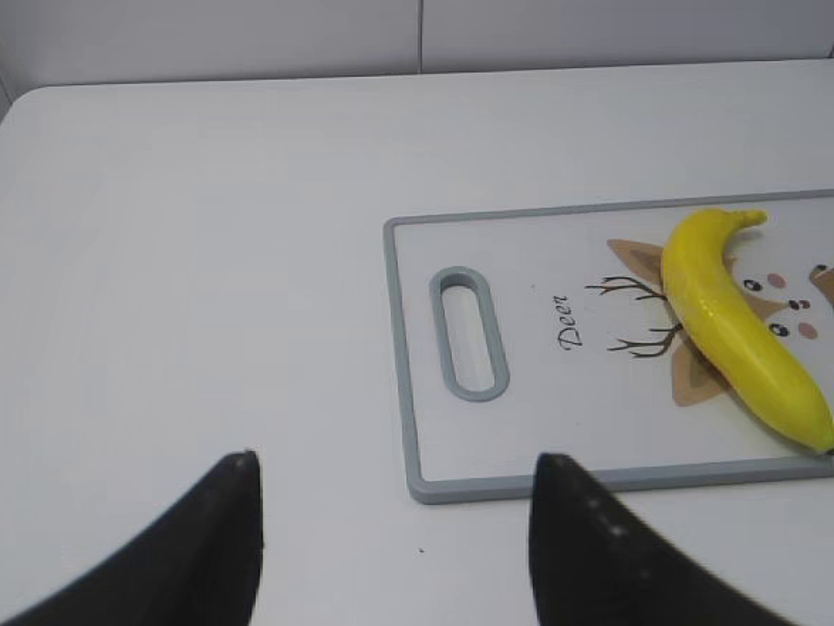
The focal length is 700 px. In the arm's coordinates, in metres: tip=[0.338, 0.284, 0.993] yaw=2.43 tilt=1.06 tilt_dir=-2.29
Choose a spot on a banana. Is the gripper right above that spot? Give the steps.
Banana: pixel (735, 320)
Spot straight below the gripper: below the picture
Offset right in the picture ≈ 0.202 m
Offset up in the picture ≈ 0.210 m
Picture right, in the arm's axes = (cos(yaw), sin(yaw)) = (cos(2.43), sin(2.43)) = (-0.757, 0.653)
Picture up, in the arm's axes = (-sin(yaw), cos(yaw)) = (-0.653, -0.757)
Move = offset right × picture right + offset up × picture up = 0.202 × (-0.757, 0.653) + 0.210 × (-0.653, -0.757) = (-0.290, -0.027) m
Target = tip + move = (0.338, 0.284) + (-0.290, -0.027) = (0.048, 0.257) m
Distance to move = √((-0.290)² + (-0.027)²) = 0.291 m
Lined up (within 0.02 m)? 0.291 ≥ 0.02, so no
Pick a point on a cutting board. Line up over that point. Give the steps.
Cutting board: pixel (522, 428)
Spot straight below the gripper: below the picture
Offset right in the picture ≈ 0.081 m
Offset up in the picture ≈ 0.160 m
Picture right, in the arm's axes = (cos(yaw), sin(yaw)) = (cos(2.43), sin(2.43)) = (-0.757, 0.653)
Picture up, in the arm's axes = (-sin(yaw), cos(yaw)) = (-0.653, -0.757)
Move = offset right × picture right + offset up × picture up = 0.081 × (-0.757, 0.653) + 0.160 × (-0.653, -0.757) = (-0.166, -0.068) m
Target = tip + move = (0.338, 0.284) + (-0.166, -0.068) = (0.172, 0.216) m
Distance to move = √((-0.166)² + (-0.068)²) = 0.179 m
Already lined up (within 0.02 m)? 0.179 ≥ 0.02, so no
